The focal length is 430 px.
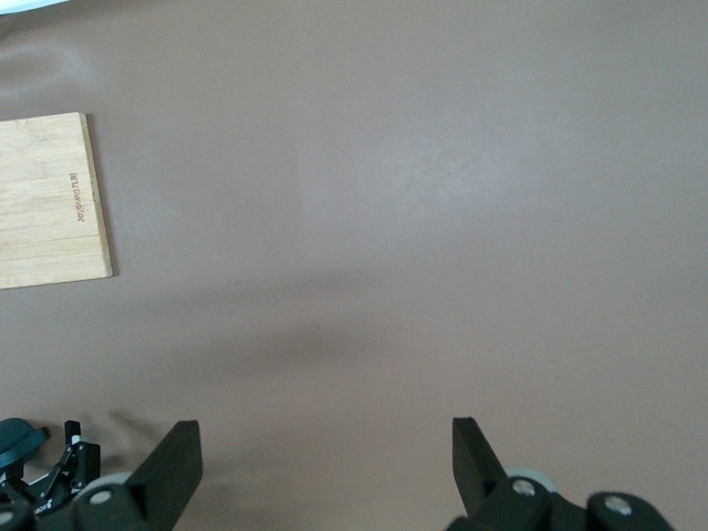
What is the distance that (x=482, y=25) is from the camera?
1.884 ft

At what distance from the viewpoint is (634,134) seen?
0.580m

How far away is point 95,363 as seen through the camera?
2.153 ft

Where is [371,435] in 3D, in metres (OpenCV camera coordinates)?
(0.022, 0.255, 0.647)

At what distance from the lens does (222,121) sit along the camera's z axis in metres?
0.606

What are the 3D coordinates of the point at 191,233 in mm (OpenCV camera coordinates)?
(-241, -49, 626)

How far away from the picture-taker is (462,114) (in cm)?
58.9

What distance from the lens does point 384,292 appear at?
0.622m

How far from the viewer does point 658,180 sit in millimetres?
586

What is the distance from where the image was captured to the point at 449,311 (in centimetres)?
62.0

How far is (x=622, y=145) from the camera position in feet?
1.912

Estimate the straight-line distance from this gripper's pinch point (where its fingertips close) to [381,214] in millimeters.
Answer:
468

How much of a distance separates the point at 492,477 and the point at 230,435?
24.62 inches

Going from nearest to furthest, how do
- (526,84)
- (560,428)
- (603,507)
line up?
(603,507) < (526,84) < (560,428)

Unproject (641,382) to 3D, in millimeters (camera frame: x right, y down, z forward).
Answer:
(415, 168, 618)

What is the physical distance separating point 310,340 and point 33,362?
0.437m

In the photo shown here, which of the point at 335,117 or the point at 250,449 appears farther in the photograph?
the point at 250,449

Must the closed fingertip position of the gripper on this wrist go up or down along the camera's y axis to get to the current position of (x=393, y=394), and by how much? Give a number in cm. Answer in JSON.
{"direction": "down", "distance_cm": 13.0}

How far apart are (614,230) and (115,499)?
65.7 centimetres

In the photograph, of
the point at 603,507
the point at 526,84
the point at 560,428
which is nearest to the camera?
the point at 603,507

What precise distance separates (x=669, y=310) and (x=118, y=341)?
81.3cm

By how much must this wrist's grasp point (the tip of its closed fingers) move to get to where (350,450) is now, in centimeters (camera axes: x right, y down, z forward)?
(0.1, 22.1, 48.8)

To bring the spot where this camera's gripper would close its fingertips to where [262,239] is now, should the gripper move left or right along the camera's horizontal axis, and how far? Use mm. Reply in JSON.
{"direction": "left", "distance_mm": 125}

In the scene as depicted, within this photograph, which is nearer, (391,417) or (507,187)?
(507,187)

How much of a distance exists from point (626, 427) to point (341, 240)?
503mm

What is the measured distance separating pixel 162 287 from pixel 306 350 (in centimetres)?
23.6
